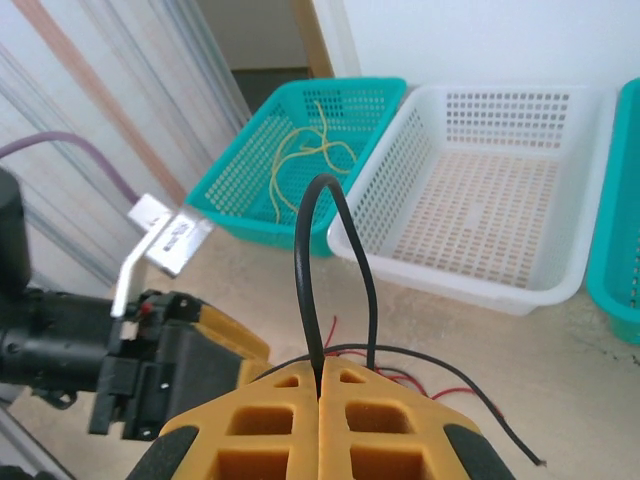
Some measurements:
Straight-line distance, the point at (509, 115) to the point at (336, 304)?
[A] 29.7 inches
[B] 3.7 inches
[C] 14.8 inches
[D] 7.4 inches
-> C
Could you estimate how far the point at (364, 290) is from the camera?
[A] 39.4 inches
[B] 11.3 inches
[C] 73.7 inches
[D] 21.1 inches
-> D
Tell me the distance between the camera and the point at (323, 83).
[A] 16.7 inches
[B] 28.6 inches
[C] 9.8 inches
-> B
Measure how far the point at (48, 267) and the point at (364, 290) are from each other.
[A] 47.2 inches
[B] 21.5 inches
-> B
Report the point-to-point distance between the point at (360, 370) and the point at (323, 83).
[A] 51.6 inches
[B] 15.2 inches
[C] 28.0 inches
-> C
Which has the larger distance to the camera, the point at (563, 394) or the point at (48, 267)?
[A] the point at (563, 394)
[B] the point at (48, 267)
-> B
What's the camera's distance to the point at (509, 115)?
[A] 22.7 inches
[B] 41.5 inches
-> A
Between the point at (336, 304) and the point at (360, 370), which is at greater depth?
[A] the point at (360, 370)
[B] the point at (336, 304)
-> B
